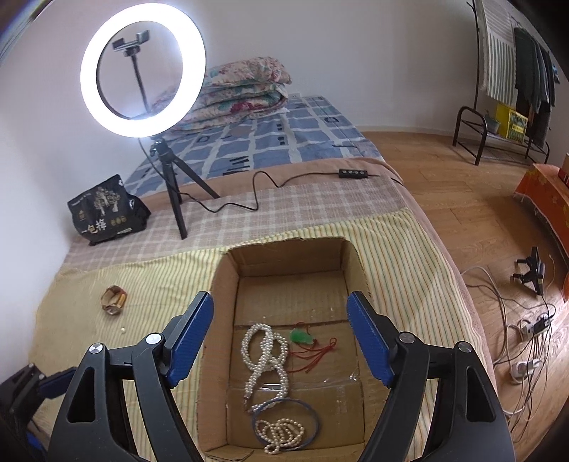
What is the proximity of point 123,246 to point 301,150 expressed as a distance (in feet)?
1.87

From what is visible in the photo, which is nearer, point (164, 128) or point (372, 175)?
point (164, 128)

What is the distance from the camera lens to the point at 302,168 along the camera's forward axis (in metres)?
0.53

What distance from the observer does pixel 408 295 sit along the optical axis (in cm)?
25.8

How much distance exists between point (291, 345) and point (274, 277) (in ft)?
0.34

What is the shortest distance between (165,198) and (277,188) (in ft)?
1.04

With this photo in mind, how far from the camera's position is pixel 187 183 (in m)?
0.60

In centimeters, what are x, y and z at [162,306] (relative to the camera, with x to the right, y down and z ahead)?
(-19.1, 11.5, 30.7)

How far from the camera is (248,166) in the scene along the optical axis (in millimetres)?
611

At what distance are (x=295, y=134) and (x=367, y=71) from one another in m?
1.03

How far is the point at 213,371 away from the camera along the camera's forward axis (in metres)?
0.20

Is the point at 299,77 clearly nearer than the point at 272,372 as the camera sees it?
No

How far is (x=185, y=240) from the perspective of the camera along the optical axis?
1.353 ft

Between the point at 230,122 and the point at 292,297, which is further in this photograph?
the point at 230,122

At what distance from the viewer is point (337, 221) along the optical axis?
383 millimetres

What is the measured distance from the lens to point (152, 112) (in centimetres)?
29.1

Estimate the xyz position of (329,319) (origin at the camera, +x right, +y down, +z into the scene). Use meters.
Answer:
(0.061, 0.104, 0.255)

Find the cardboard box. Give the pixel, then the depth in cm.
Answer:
[213,355], 20.4 cm

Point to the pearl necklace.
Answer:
[264,359]
